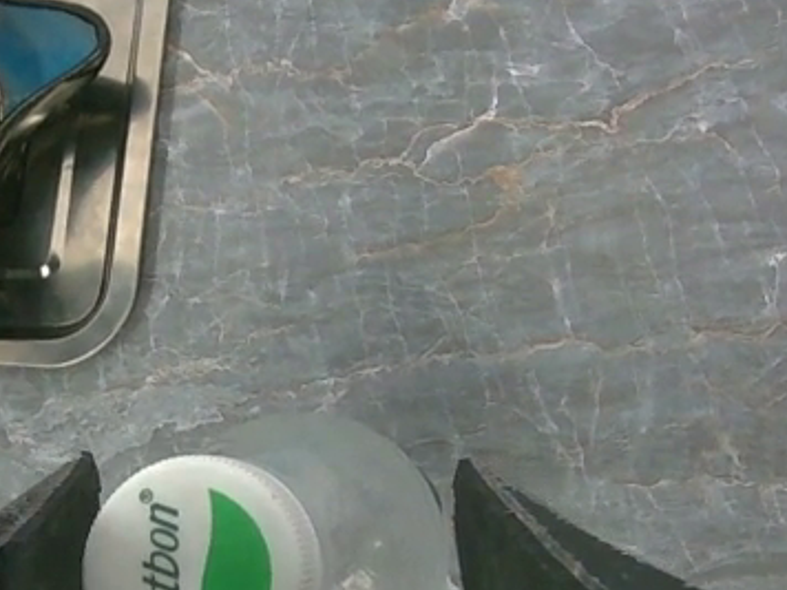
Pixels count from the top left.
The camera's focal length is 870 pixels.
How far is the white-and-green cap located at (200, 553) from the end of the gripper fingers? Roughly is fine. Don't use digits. four centimetres
